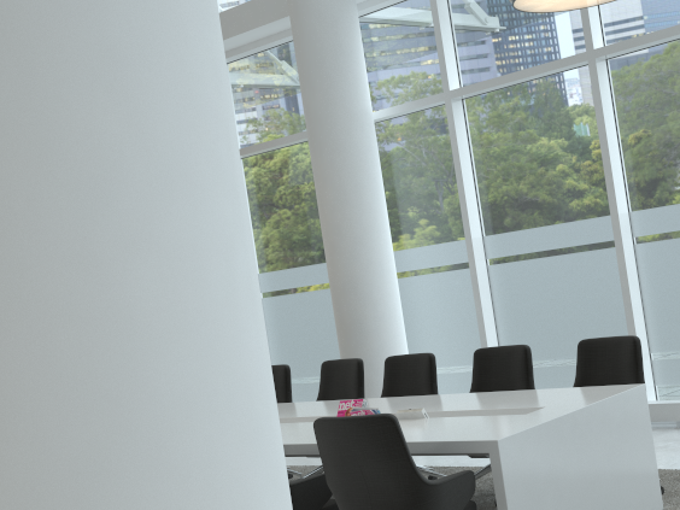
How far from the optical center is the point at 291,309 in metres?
11.9

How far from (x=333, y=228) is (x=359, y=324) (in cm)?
95

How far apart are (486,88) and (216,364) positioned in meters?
8.17

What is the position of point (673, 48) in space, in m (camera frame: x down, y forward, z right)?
(-1.68, 8.56, 2.72)

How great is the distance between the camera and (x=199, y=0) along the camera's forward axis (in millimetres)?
1994

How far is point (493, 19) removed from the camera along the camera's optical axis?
32.2 feet

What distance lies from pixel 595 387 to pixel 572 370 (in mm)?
3428

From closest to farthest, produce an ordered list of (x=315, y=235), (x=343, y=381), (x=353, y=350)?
1. (x=343, y=381)
2. (x=353, y=350)
3. (x=315, y=235)

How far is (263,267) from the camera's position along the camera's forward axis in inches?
479

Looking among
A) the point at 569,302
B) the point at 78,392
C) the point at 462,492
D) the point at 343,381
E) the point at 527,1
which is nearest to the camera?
the point at 78,392

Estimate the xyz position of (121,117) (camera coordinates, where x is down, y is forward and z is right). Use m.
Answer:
(-0.23, 1.82, -0.36)

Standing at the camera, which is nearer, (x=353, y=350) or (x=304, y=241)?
(x=353, y=350)

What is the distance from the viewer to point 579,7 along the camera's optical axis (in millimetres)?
6787

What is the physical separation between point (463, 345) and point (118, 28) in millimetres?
8762

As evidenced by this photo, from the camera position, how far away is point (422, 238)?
10.6 m

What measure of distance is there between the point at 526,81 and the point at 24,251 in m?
8.28

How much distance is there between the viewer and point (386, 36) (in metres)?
10.7

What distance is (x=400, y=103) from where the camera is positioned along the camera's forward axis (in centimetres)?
1066

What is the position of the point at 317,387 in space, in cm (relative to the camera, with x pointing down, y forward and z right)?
(146, 1176, -24)

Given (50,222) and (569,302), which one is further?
(569,302)

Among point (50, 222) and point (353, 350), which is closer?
point (50, 222)

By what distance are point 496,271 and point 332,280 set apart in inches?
61.6

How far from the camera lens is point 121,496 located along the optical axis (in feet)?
5.81
